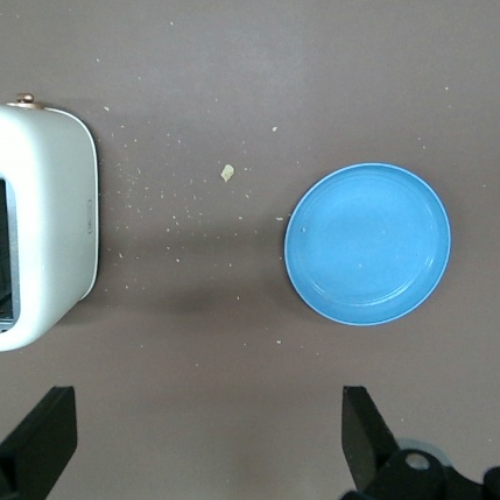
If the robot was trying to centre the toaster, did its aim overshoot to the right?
Yes.

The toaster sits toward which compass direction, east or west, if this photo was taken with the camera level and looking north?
West.

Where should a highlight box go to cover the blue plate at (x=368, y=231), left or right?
Right.

